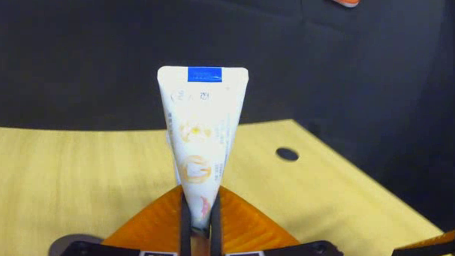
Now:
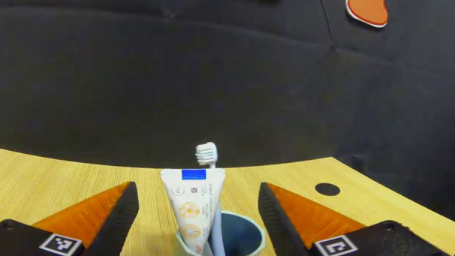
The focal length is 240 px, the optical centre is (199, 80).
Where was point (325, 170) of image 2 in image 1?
[286, 134]
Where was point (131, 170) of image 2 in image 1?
[104, 133]
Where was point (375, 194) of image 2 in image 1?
[331, 163]
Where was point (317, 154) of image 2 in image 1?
[280, 117]
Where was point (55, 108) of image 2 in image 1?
[28, 83]
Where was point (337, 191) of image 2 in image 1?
[296, 157]
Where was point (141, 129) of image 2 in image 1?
[114, 98]
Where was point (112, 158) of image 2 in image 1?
[85, 126]
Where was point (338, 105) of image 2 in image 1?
[301, 76]
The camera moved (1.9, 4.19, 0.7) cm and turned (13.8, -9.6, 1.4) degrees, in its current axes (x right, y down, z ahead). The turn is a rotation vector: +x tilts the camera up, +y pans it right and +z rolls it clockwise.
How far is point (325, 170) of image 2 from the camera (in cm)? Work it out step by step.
Same point in image 1: (286, 134)
Lens distortion: too large to triangulate
Estimated depth ≈ 45.5 cm
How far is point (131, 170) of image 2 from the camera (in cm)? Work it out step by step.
Same point in image 1: (104, 133)
Lens distortion: too large to triangulate
Estimated depth ≈ 41.3 cm
